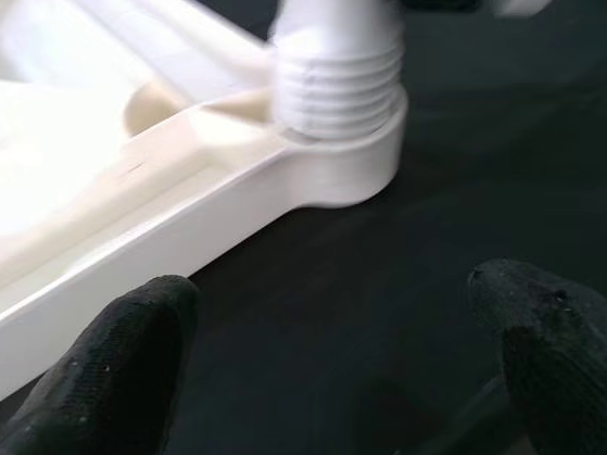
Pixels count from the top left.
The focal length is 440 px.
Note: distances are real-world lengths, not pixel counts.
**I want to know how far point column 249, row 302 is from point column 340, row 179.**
2.9 inches

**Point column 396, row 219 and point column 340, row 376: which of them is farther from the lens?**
point column 396, row 219

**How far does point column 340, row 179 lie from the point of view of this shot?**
8.6 inches

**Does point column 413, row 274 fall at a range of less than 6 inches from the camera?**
no

